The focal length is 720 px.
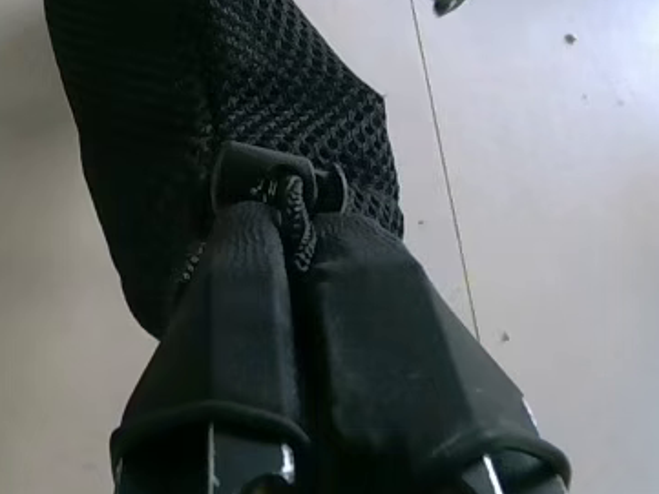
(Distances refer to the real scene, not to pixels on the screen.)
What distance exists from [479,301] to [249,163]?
0.662ft

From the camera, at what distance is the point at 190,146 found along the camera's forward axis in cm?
12.3

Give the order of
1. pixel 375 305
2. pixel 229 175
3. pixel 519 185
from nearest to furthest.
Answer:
pixel 375 305 → pixel 229 175 → pixel 519 185

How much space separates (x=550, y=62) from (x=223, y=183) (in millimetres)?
267

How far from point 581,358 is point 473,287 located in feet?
0.20

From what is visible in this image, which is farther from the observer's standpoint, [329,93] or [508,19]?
[508,19]

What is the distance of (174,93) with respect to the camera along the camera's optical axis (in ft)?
0.41

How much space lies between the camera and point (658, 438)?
0.34 meters

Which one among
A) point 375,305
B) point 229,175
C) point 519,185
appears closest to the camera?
point 375,305

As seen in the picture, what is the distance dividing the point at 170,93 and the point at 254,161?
0.96 inches

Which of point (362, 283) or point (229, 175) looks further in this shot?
point (229, 175)

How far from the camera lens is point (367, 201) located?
0.13 meters

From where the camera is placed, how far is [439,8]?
11.8 centimetres

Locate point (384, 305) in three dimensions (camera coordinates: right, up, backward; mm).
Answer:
(5, -5, -68)

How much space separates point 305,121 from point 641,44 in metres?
0.30

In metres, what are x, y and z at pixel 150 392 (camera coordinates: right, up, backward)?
(-0.015, -0.013, -0.062)

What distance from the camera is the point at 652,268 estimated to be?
351mm

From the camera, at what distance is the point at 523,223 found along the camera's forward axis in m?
0.32

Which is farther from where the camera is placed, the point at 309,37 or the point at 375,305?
the point at 309,37

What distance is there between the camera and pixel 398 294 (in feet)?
0.23

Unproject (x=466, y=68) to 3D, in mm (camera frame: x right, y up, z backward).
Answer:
(58, 77, -316)

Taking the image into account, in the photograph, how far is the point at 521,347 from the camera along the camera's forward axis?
12.02 inches

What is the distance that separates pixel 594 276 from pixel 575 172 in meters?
0.05
